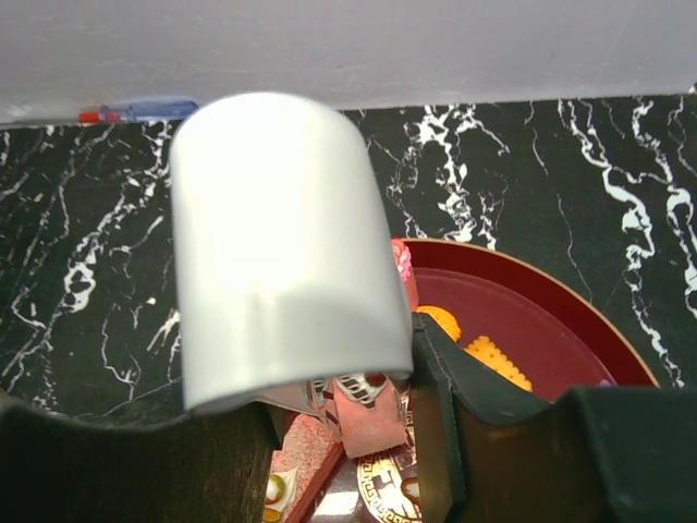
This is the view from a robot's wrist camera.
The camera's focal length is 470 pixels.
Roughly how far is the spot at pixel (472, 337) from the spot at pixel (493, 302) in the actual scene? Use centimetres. Estimated: 3.2 cm.
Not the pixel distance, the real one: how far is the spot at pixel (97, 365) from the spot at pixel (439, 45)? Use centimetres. Around 37.3 cm, point to point.
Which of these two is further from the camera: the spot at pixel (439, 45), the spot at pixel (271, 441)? The spot at pixel (439, 45) sits farther back.
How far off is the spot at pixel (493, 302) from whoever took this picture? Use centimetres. 33.0 cm or so.
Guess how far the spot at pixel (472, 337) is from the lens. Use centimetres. The spot at pixel (472, 337) sits about 31.8 cm away.
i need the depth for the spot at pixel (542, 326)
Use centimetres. It's about 31.8 cm away.
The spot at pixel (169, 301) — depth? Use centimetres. The depth is 36.1 cm.
